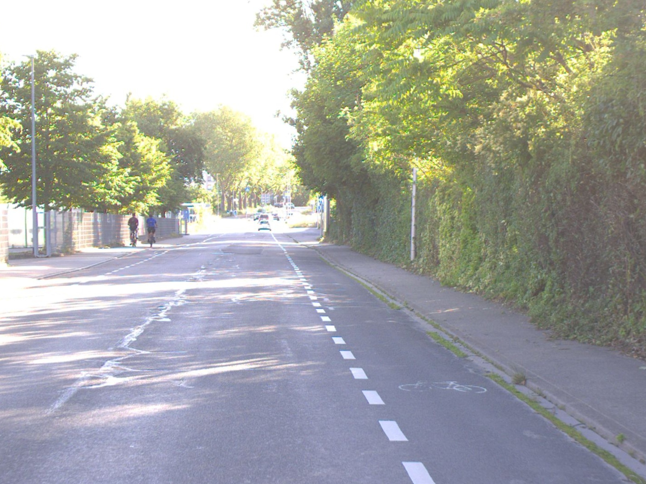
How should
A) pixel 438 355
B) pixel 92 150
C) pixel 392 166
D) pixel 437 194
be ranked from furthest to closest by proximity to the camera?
pixel 92 150 > pixel 392 166 > pixel 437 194 > pixel 438 355

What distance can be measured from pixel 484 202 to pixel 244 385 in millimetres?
18725

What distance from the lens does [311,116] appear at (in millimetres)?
58854

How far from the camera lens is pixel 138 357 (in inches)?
627

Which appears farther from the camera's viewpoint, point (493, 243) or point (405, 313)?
point (493, 243)

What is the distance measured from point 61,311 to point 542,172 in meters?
7.33

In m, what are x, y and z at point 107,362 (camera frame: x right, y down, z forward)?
(-2.11, 1.17, 15.31)

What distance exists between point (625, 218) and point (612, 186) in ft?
3.34

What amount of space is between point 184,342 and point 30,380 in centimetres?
419

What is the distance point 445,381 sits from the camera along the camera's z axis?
13888mm

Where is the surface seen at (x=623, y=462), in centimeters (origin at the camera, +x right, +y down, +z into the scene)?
(187, 137, 986)

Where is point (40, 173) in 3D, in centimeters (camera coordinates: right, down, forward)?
(-1129, -271, 6253)

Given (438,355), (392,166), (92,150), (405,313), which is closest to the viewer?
(438,355)

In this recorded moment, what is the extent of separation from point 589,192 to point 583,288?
1.30 m

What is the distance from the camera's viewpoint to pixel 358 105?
49.1m

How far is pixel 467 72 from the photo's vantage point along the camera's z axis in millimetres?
22415

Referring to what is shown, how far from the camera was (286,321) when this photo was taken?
20780 millimetres

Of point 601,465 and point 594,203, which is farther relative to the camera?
point 594,203

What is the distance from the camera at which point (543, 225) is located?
24.4 metres

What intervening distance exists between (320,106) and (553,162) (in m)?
32.9

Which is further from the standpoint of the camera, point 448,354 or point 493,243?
point 493,243

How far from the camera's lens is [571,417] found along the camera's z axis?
11.8m

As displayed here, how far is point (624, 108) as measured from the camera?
1743cm
